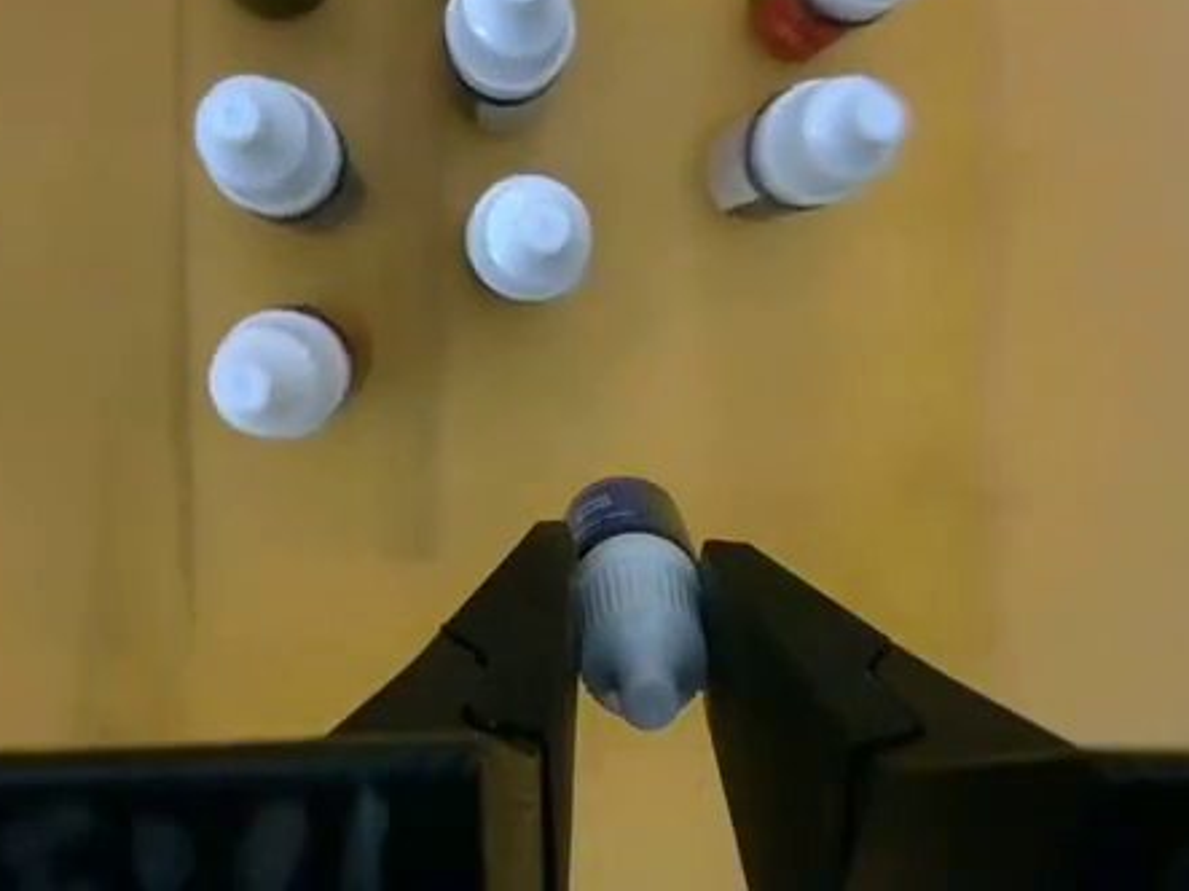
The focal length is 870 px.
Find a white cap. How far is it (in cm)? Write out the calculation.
Location: (283, 358)
Endpoints: (233, 330), (324, 421)
Size in the image = sqrt((324 - 233)^2 + (421 - 330)^2) = 129 px
Real size ≈ 1.7 cm
Distance from the camera = focal length * real size / size in the image = 870 * 1.7 / 129 = 11.5 cm
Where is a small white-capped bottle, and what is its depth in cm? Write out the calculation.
Location: (272, 148)
Endpoints: (220, 191), (330, 119)
Size in the image = sqrt((330 - 220)^2 + (191 - 119)^2) = 131 px
Real size ≈ 1.7 cm
Distance from the camera = focal length * real size / size in the image = 870 * 1.7 / 131 = 11.3 cm
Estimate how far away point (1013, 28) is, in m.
0.161
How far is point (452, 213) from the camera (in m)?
0.153
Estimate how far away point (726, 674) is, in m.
0.085
